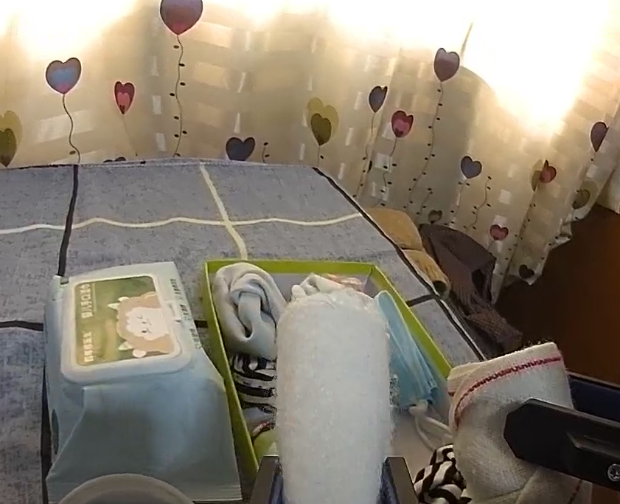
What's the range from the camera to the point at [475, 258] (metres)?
0.951 m
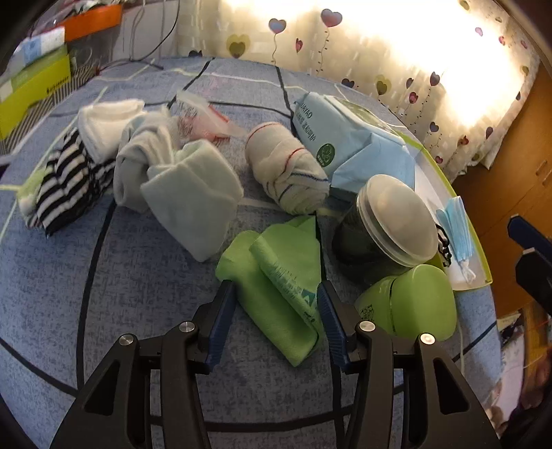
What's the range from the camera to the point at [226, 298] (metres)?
0.100 m
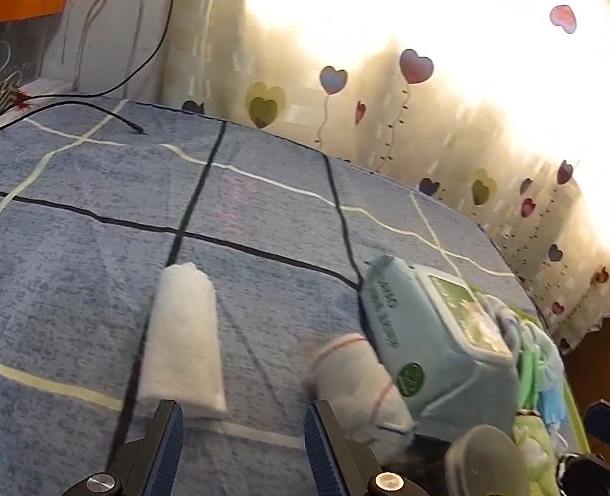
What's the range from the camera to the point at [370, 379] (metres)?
0.203 m
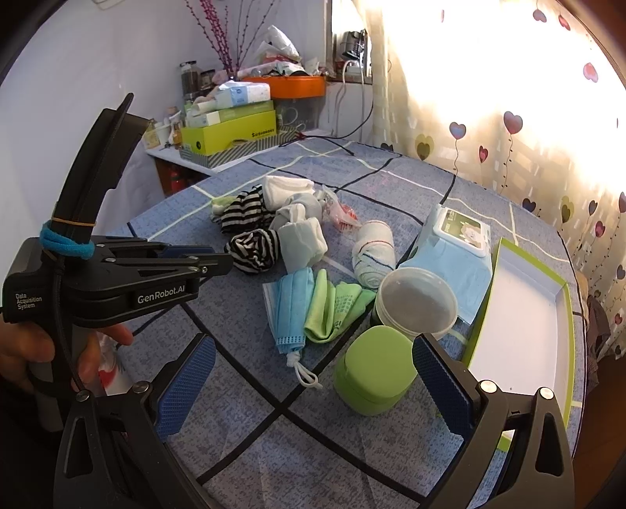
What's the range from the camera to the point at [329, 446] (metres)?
0.144 m
